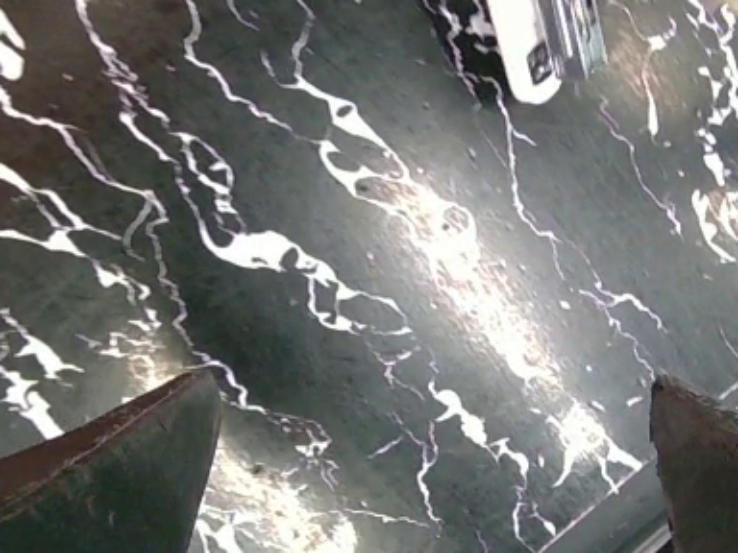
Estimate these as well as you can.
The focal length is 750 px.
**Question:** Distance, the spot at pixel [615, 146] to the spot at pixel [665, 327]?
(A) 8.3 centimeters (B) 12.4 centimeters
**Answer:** A

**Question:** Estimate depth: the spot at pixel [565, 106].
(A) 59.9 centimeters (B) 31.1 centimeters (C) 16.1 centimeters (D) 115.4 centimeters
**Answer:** B

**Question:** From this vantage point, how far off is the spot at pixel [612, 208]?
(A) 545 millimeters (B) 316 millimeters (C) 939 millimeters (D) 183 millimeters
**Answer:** B

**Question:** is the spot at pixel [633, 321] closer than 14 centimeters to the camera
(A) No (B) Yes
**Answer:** A

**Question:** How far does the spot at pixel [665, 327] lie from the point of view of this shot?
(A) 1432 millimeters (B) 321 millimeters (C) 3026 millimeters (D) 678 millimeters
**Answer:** B

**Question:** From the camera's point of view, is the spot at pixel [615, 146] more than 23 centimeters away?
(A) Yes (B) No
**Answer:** A

